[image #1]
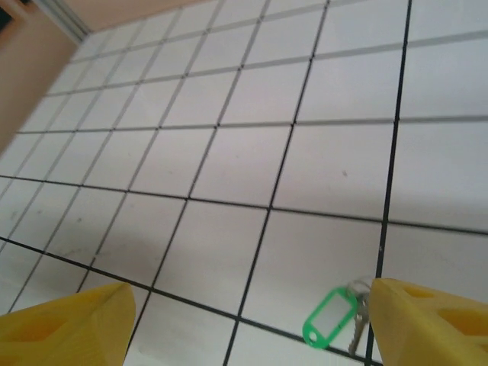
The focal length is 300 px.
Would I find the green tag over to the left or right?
right
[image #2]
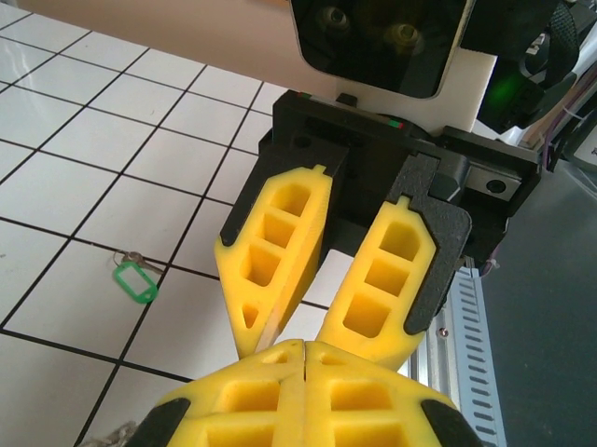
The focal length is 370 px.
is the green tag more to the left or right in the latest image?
left
